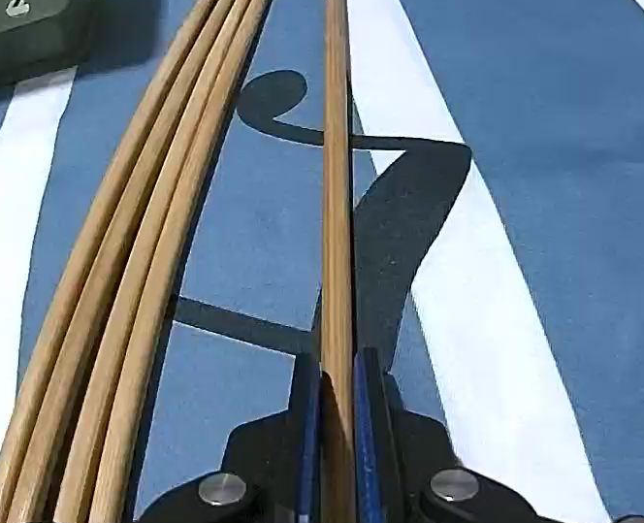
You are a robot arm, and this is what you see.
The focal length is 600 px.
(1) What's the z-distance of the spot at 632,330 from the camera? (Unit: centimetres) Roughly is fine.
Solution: 13 cm
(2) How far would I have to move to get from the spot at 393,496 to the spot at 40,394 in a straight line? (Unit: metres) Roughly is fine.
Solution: 0.10 m
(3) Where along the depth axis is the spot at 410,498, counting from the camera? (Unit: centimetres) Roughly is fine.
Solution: 8 cm
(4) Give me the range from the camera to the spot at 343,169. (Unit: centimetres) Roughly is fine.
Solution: 17 cm
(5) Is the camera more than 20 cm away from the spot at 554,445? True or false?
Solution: false
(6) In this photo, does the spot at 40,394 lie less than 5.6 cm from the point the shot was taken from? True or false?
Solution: false
